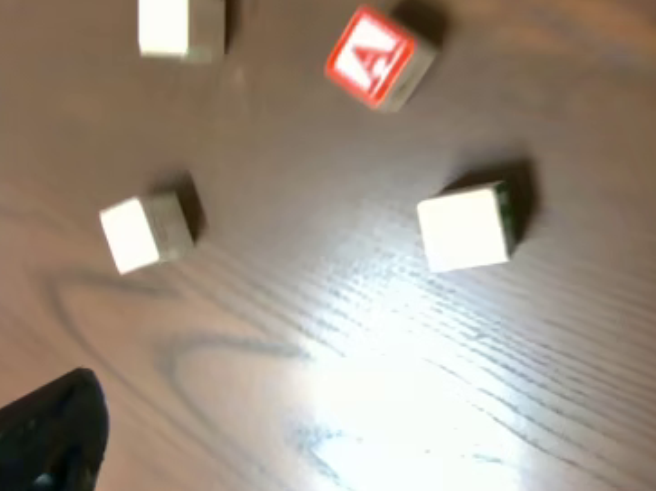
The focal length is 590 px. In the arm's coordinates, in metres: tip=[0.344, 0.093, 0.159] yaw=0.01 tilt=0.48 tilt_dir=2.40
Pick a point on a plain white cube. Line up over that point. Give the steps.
Plain white cube: pixel (463, 217)
Spot straight below the gripper: (517, 251)
Error right in the picture ≈ -0.019 m
Error up in the picture ≈ 0.014 m
Picture right, in the arm's axes = (cos(yaw), sin(yaw)) = (cos(0.01), sin(0.01)) = (1.000, 0.010)
Picture up, in the arm's axes = (-sin(yaw), cos(yaw)) = (-0.010, 1.000)
Move = error right * picture right + error up * picture up = -0.019 * (1.000, 0.010) + 0.014 * (-0.010, 1.000) = (-0.019, 0.014) m
Goal = tip + move = (0.344, 0.093) + (-0.019, 0.014) = (0.325, 0.107) m
Distance to move = sqrt((-0.019)^2 + 0.014^2) = 0.024 m
Lined up already (within 0.02 m)? 0.024 >= 0.02, so no
